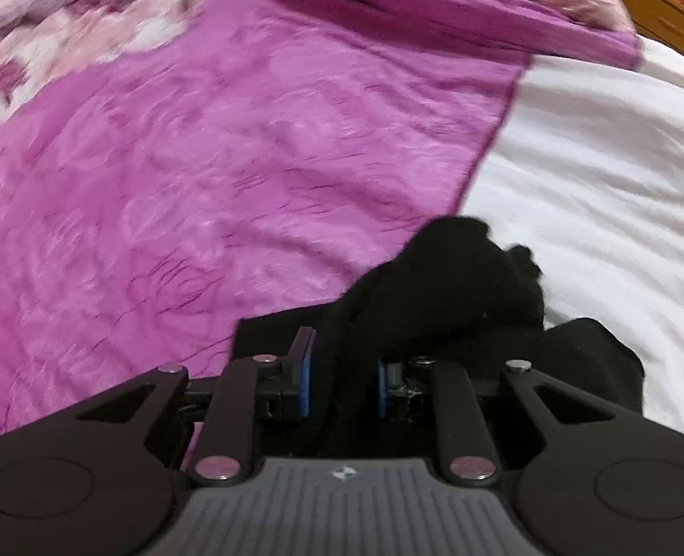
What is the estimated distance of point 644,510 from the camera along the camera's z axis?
42 mm

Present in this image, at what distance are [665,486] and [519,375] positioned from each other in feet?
0.144

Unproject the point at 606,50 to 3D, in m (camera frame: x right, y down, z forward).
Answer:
(0.323, -0.270, 0.399)

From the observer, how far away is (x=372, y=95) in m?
0.406

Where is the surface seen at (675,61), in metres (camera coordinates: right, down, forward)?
(0.450, -0.280, 0.396)

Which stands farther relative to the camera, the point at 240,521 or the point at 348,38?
the point at 348,38

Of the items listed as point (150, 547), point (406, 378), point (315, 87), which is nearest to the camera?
point (150, 547)

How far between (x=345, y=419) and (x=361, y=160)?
0.866 feet

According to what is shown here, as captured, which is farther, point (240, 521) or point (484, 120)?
point (484, 120)

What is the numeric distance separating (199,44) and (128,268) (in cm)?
25.6

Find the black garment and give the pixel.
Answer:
(457, 274)

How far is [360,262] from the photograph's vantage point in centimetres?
27.3

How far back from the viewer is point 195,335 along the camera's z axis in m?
0.224

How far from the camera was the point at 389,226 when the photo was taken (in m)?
0.294

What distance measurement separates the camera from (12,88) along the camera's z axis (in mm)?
314

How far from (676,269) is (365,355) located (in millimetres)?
372

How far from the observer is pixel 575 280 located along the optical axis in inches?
11.63

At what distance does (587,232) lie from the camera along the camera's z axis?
33.3 cm
